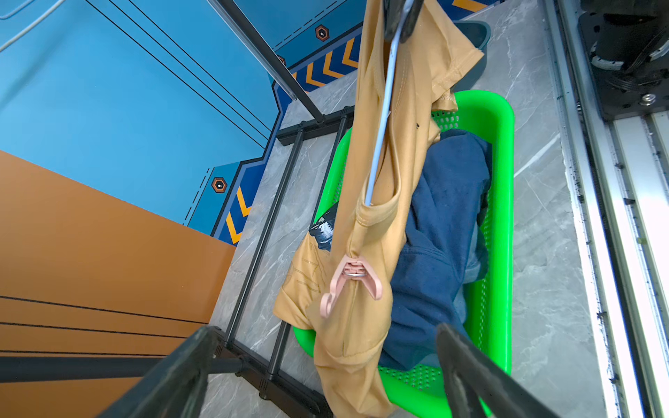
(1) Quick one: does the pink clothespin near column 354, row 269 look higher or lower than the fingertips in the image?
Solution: The pink clothespin near column 354, row 269 is higher in the image.
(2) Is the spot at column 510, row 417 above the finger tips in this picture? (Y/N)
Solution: N.
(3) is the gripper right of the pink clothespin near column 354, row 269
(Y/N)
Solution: N
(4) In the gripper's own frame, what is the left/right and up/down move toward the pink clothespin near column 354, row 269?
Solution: Shift 1.9 centimetres to the right and 2.8 centimetres down.
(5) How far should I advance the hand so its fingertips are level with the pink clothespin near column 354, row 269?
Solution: Still 7.0 centimetres.
